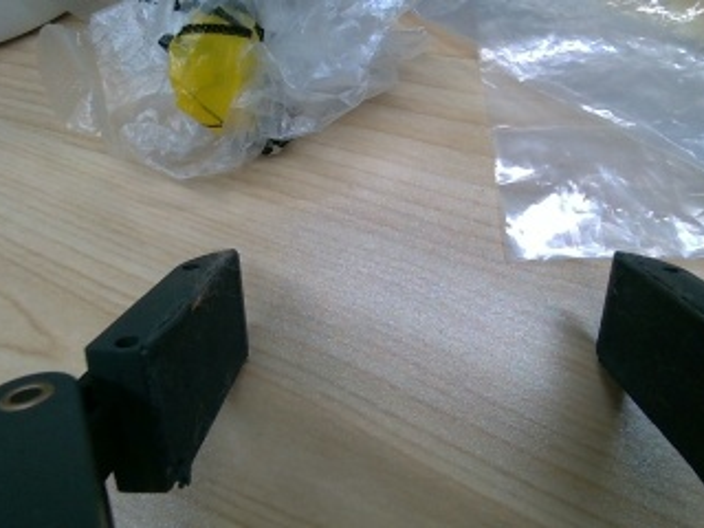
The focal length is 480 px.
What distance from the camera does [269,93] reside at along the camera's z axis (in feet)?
0.358

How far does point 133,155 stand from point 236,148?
2.8cm

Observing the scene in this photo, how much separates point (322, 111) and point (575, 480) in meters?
0.096

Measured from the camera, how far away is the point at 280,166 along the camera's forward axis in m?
0.127

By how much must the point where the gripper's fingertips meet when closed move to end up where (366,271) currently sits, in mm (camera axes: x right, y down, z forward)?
(-13, -7, 0)

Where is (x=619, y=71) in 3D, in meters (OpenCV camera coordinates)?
(0.077, -0.056, 0.132)

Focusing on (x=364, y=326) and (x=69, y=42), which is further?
(x=69, y=42)

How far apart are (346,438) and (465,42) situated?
0.119 metres

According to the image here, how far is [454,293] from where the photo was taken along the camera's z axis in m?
0.108

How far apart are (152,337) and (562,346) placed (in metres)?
0.081

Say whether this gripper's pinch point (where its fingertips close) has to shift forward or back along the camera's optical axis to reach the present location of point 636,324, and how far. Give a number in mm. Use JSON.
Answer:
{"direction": "back", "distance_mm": 35}

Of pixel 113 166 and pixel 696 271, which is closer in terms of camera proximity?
pixel 696 271

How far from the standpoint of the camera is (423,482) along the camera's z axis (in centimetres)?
9.1

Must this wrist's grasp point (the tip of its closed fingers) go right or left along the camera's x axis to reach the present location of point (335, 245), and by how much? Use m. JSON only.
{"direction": "left", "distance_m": 0.020}

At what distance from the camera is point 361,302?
0.108 meters

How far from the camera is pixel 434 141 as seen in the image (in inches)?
5.04

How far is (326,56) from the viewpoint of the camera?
0.112 metres

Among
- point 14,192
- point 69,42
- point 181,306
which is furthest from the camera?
point 69,42

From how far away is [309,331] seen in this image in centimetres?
10.6

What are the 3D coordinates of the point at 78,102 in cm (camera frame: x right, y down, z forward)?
(-7.8, -4.6, 14.0)

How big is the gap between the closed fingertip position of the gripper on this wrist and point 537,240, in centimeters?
3.2

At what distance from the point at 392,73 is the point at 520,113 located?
0.124 ft

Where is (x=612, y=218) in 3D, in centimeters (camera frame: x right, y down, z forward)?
(6.5, -1.1, 11.4)

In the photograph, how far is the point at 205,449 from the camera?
0.096 metres

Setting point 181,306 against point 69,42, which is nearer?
point 181,306

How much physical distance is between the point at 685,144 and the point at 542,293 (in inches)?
2.33

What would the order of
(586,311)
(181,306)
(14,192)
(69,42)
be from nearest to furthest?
(181,306), (586,311), (14,192), (69,42)
